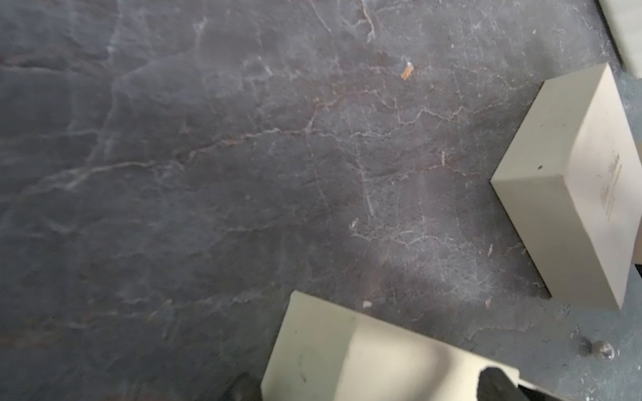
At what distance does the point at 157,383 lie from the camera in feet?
0.313

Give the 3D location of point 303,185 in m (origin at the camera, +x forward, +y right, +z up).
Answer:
(0.118, -0.005, 0.005)

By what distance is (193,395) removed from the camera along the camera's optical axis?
9.9 centimetres

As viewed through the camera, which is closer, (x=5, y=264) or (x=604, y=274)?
(x=5, y=264)

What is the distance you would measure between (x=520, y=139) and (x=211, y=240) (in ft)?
0.537

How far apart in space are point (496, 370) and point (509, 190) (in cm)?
10.5

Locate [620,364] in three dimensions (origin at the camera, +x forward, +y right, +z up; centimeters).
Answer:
(25.4, 23.8, -12.2)

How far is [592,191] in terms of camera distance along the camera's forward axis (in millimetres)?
158

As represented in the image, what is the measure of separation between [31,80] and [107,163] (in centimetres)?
2.1

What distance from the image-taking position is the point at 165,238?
9.7 cm

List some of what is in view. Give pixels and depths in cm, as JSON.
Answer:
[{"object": "earrings", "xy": [601, 351], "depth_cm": 22.2}]

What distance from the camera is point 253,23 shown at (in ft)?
0.365

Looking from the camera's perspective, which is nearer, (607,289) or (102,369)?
(102,369)

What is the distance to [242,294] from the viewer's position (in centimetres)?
10.7

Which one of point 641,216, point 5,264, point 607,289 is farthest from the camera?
point 641,216

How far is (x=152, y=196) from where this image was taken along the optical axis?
0.316 ft

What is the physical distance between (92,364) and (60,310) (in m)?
0.014

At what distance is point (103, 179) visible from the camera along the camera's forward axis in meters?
0.091
